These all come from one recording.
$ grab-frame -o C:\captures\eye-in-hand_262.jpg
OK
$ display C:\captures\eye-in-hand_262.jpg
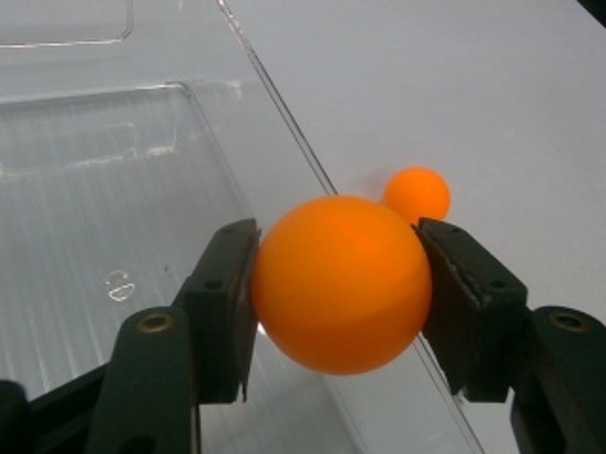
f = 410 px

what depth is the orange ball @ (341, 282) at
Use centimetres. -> 6.9 cm
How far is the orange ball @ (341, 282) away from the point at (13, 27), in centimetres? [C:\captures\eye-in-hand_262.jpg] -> 29.2 cm
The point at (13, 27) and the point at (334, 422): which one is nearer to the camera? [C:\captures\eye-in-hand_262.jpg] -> the point at (334, 422)
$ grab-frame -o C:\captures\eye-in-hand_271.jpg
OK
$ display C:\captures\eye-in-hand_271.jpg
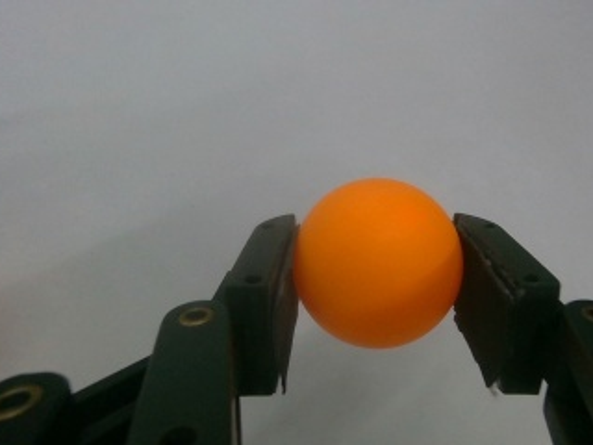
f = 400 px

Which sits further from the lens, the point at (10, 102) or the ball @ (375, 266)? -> the point at (10, 102)
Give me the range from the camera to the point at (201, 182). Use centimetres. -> 19.0 cm
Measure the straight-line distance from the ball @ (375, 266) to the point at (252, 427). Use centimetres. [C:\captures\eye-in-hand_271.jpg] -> 10.0 cm
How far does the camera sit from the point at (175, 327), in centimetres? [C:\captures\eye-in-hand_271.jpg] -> 6.7 cm
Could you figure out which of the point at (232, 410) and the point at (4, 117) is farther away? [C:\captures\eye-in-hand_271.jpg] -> the point at (4, 117)
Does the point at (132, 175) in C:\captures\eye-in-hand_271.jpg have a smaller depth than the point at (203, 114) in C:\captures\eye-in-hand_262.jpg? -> yes
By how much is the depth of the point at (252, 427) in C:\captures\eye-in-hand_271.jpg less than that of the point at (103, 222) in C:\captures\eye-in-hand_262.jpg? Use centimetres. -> 5.9 cm
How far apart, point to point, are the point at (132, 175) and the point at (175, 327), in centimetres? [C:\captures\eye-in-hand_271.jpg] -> 13.5 cm
